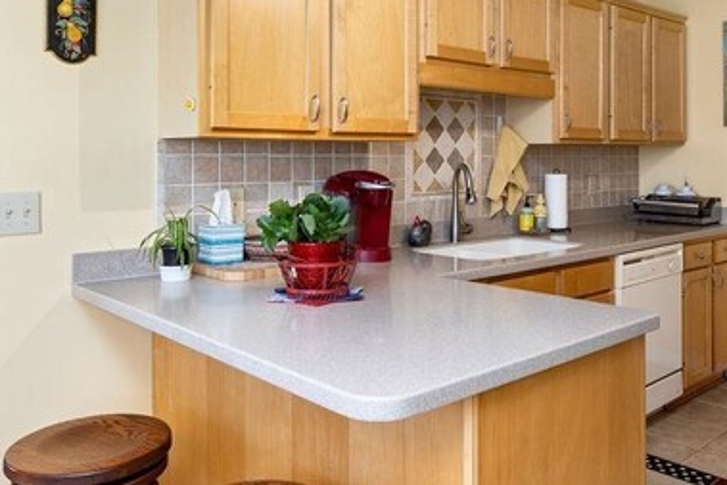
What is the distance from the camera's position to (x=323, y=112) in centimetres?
224

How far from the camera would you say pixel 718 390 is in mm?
3746

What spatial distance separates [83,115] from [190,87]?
0.35 metres

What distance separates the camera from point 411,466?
53.0 inches

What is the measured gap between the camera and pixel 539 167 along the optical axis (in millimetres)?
3612

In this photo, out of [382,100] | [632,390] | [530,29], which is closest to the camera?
[632,390]

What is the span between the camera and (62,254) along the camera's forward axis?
206cm

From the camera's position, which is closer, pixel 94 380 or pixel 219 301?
pixel 219 301

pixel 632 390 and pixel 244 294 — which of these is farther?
pixel 244 294

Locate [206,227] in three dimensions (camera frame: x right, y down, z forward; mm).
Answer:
(-513, -55, 2224)

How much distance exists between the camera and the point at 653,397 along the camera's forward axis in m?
3.11

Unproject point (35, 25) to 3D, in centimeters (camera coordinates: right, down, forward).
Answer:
(-96, -64, 195)

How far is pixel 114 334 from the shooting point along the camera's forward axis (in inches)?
85.6

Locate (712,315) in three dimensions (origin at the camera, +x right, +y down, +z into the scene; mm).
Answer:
(1887, 390, 3580)

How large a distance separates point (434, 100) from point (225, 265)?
1.39m

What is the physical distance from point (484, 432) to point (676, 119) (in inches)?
128

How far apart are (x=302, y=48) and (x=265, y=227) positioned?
28.2 inches

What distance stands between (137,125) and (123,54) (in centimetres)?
23

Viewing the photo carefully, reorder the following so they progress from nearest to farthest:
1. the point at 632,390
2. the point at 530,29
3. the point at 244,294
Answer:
the point at 632,390 → the point at 244,294 → the point at 530,29

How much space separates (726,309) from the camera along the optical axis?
370cm

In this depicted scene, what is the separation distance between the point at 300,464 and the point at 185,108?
1.10 meters

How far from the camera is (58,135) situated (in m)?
2.02

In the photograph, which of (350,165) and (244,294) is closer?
(244,294)
